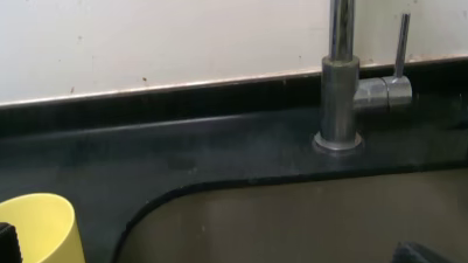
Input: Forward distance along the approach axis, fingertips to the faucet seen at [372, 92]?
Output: 27.3 centimeters
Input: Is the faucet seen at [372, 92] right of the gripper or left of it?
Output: right
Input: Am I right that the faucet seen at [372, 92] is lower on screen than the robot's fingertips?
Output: no
